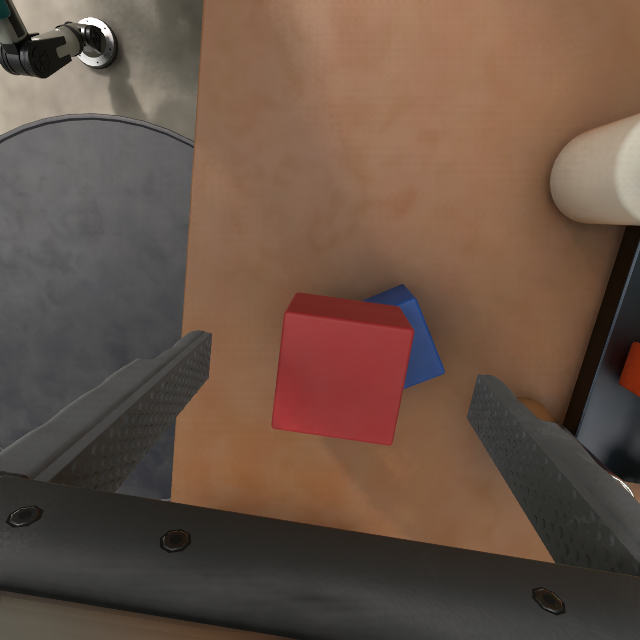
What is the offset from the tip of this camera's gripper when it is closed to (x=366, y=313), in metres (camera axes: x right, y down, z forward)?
(0.013, -0.031, 0.000)

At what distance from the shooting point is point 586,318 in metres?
0.284

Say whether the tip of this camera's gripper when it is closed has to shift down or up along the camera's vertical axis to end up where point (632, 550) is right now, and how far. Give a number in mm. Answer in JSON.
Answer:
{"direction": "down", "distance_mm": 25}

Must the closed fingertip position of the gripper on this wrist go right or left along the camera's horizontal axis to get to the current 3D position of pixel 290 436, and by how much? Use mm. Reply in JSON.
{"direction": "left", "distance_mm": 32}

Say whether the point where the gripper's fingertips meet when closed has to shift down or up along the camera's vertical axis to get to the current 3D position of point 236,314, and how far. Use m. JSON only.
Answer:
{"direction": "up", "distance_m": 0.031}

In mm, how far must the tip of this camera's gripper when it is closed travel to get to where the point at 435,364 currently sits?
69

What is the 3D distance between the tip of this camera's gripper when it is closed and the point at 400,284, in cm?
10.3

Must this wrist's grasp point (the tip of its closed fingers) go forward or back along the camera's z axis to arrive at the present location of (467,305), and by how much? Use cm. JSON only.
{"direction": "forward", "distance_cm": 7.9}

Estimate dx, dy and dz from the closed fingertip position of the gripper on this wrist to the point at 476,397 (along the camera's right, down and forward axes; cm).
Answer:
(6.3, 0.9, -0.9)

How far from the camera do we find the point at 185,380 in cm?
17.1

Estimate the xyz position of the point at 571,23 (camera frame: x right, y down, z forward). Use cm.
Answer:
(14.5, -17.1, 24.3)

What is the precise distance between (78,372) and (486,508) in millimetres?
519

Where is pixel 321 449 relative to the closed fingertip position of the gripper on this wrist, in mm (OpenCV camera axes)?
(-9, 70, 111)

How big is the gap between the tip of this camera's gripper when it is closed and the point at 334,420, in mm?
22

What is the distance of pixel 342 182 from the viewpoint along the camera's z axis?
0.886 feet

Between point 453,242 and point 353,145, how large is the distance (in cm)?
8.9

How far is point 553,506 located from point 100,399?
0.139 m

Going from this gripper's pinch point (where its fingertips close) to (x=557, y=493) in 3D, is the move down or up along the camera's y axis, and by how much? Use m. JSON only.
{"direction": "down", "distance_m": 0.024}

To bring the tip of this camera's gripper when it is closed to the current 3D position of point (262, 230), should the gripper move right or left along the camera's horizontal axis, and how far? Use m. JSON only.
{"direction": "left", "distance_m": 0.048}

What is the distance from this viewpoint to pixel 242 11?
9.81 inches
